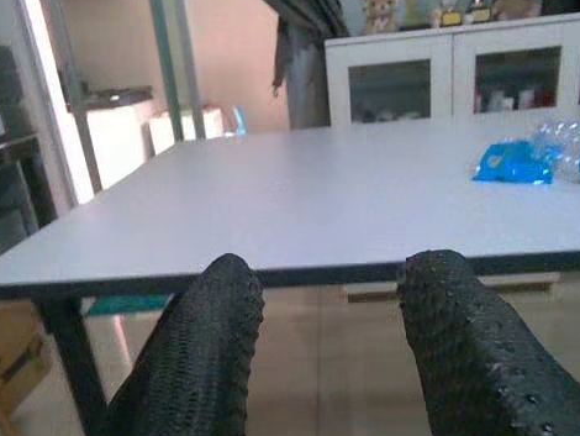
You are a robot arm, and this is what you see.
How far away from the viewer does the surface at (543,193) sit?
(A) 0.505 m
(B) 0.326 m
A
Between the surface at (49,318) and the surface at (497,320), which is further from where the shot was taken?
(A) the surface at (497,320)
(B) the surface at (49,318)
B
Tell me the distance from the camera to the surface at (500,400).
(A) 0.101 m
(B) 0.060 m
B
